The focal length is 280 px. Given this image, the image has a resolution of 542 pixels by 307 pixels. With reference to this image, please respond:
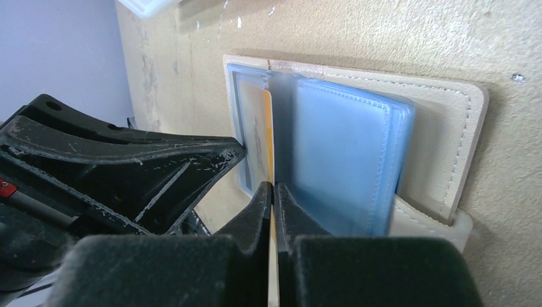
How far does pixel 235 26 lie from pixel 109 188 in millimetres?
128

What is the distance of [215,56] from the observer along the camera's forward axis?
0.713 feet

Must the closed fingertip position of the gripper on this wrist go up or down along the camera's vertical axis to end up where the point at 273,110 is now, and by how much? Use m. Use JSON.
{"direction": "up", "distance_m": 0.041}

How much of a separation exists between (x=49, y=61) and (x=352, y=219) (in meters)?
0.648

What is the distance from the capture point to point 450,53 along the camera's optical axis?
0.084 meters

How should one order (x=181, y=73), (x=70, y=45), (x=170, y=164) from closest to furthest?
1. (x=170, y=164)
2. (x=181, y=73)
3. (x=70, y=45)

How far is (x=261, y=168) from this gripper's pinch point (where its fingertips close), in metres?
0.031

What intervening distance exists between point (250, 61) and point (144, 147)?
0.268 ft

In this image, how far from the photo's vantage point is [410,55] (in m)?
0.095

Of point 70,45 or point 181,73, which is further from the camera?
point 70,45

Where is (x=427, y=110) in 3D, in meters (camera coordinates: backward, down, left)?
(-0.093, -0.016, -0.051)

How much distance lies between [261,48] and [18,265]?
0.603 feet

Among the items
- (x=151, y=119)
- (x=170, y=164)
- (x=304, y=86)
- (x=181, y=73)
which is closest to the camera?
(x=304, y=86)

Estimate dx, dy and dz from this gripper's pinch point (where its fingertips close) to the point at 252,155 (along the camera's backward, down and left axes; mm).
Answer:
(-34, -17, 14)

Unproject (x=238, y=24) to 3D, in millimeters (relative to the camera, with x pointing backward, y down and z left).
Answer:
(-179, -87, 24)

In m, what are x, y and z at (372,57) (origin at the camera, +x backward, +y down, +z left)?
(-0.107, -0.039, -0.037)

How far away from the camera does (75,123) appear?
0.515 feet

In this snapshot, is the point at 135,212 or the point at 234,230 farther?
the point at 135,212

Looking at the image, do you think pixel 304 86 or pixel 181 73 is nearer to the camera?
pixel 304 86

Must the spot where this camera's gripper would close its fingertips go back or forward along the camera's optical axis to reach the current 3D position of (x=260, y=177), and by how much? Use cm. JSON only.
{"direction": "forward", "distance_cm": 3.1}

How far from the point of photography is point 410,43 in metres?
0.094

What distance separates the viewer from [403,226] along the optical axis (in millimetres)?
101

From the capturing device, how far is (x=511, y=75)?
2.91 inches

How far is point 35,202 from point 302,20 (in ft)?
0.516

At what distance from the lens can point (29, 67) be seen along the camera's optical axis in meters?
0.508

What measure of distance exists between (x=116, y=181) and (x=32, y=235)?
0.045m

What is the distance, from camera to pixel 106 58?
1.871ft
